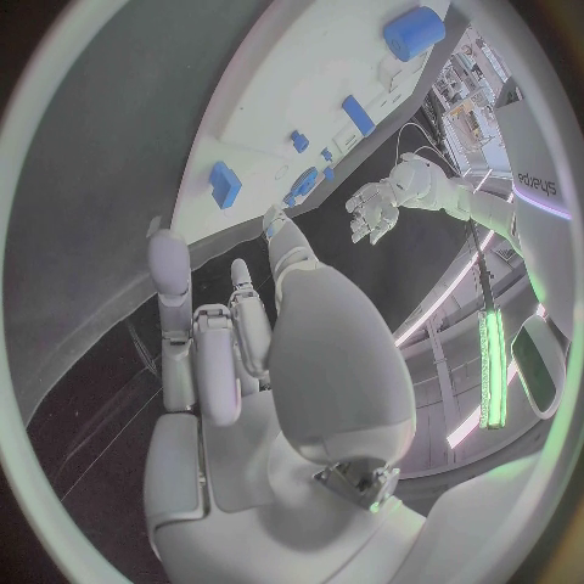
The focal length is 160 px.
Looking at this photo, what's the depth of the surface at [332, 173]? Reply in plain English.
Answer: The surface at [332, 173] has a depth from the camera of 0.333 metres.
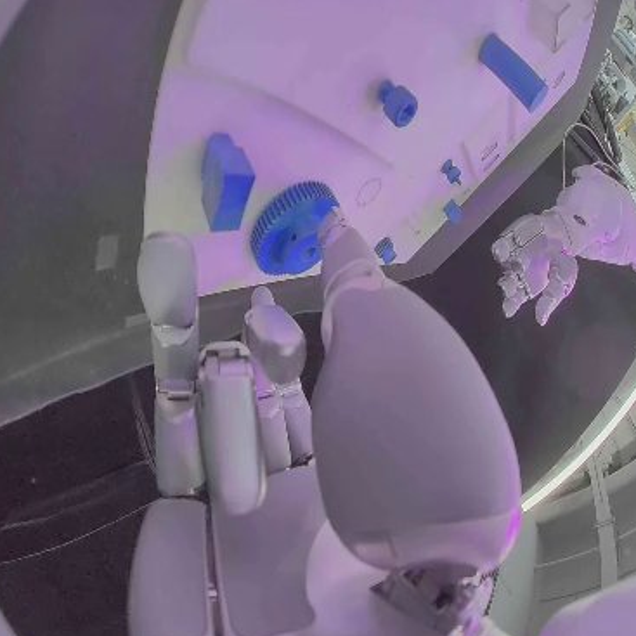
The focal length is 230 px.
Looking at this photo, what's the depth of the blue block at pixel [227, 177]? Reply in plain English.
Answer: The blue block at pixel [227, 177] has a depth from the camera of 0.068 metres.
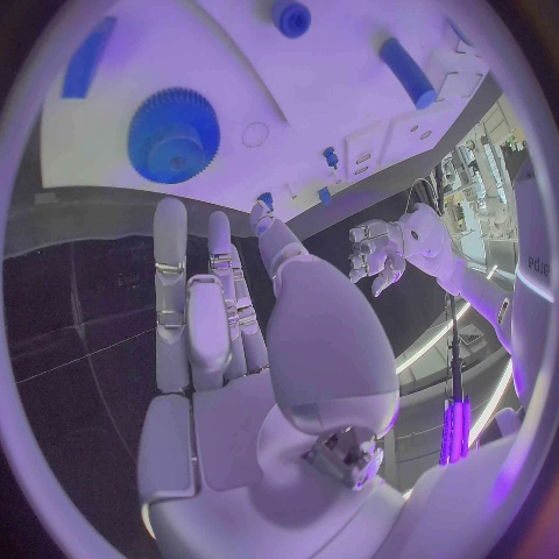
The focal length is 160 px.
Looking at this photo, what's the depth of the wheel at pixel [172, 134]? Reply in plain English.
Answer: The wheel at pixel [172, 134] has a depth from the camera of 0.061 metres.
